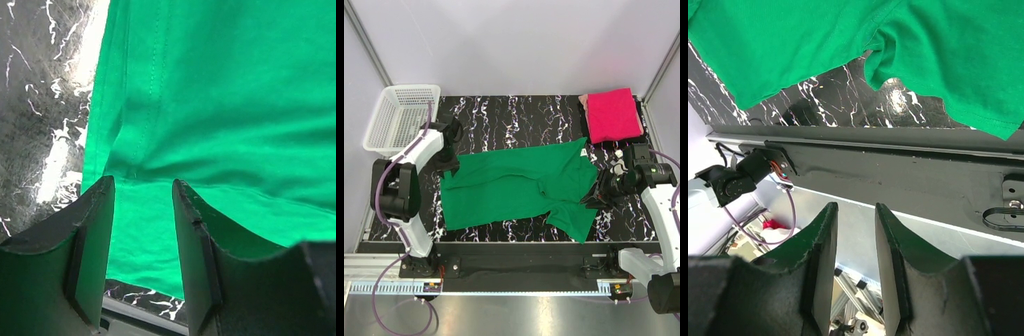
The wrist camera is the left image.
* **the green cloth at <251, 71> L/R:** right
* **fingertips to the green cloth at <251, 71> along approach axis:** 2.2in
